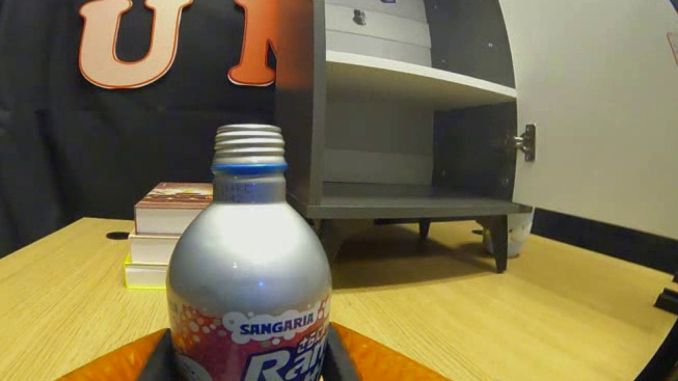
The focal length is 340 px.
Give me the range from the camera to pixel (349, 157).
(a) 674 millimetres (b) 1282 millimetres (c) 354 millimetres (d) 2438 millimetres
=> a
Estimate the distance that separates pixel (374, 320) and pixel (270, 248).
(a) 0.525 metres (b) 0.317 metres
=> b
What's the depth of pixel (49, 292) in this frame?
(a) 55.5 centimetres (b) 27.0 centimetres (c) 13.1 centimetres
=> b
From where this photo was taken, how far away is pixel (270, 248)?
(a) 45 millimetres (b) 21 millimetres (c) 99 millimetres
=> c
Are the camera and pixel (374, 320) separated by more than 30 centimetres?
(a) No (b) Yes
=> b
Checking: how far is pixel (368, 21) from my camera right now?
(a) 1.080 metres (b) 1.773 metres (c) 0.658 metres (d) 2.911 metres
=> c
